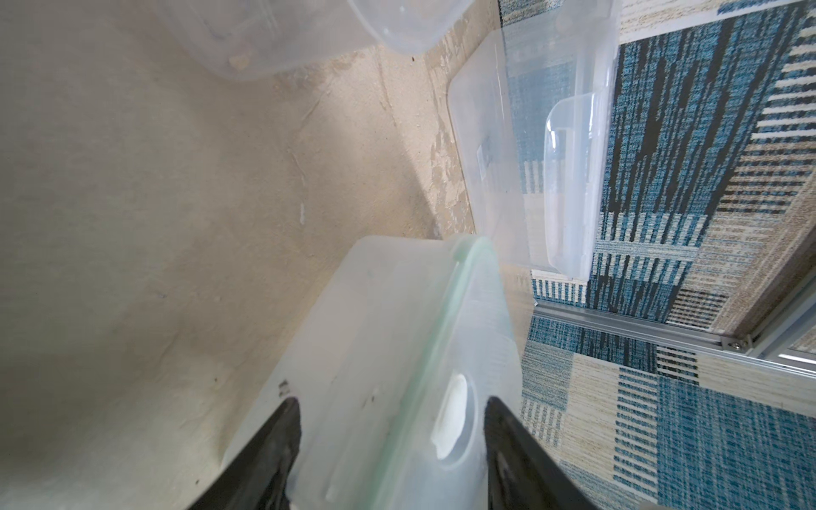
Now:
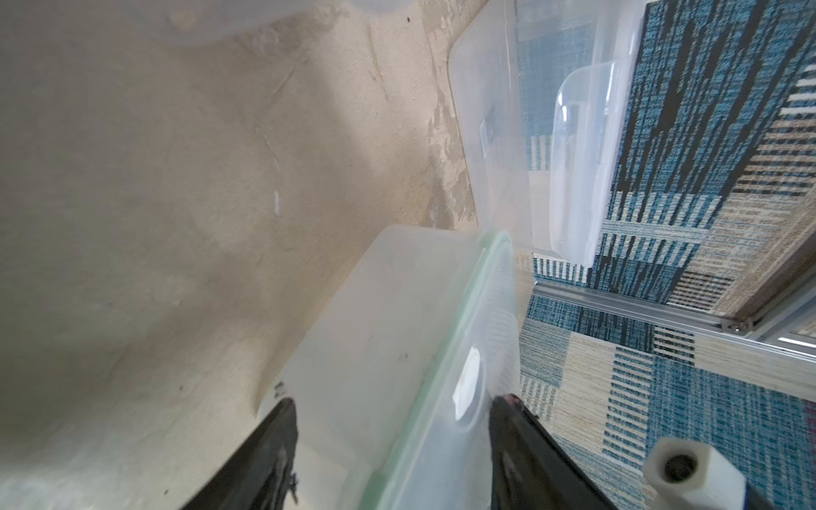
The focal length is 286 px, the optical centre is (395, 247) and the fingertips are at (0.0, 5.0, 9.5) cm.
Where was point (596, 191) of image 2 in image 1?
[586, 207]
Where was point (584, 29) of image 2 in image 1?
[567, 66]
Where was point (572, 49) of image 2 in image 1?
[557, 83]
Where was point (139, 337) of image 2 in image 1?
[185, 327]
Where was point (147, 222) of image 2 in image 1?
[199, 225]
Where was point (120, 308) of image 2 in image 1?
[172, 300]
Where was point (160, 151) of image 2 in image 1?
[212, 166]
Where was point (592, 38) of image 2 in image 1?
[573, 74]
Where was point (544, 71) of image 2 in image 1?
[533, 102]
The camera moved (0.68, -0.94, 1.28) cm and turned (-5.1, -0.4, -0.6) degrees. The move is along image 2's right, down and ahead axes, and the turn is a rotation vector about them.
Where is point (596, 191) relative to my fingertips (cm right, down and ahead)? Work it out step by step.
In image 1: (586, 207)
Lens distortion: small
With the camera's turn undone = (586, 207) rotated by (5.1, 0.4, 0.6) degrees = (593, 182)
Shift in y = 182 − 191 = -9 px, too small to triangulate
Depth ≈ 19.9 cm
Right of the camera ≈ 14.0 cm
Down from the camera ≈ -3.7 cm
From the fingertips = (right, down, depth) − fingertips = (14.0, -3.7, 19.9) − (0.0, 5.0, 9.5) = (14.0, -8.7, 10.4) cm
Would the fingertips close on that exact spot? no
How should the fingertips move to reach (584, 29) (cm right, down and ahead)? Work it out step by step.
In image 1: (567, 66)
Lens distortion: small
With the camera's turn undone = (567, 66) rotated by (5.1, 0.4, 0.6) degrees = (583, 29)
Shift in x = 583 − 584 = -1 px, too small to triangulate
Depth ≈ 15.4 cm
Right of the camera ≈ 10.2 cm
Down from the camera ≈ -11.0 cm
From the fingertips = (right, down, depth) − fingertips = (10.2, -11.0, 15.4) − (0.0, 5.0, 9.5) = (10.2, -16.0, 5.9) cm
Would the fingertips close on that exact spot? no
